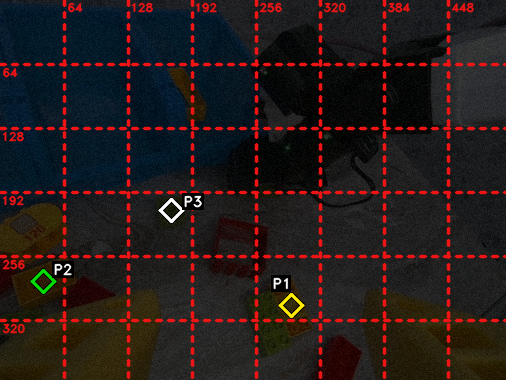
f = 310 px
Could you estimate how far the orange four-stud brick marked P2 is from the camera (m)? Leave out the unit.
0.296
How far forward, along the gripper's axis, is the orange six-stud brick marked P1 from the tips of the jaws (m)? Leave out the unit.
0.202
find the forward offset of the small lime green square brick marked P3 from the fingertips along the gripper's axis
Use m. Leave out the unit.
0.272
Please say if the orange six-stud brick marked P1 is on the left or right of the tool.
right
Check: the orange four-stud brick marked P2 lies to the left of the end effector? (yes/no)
yes
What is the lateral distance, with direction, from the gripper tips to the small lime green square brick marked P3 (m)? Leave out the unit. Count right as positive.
-0.112
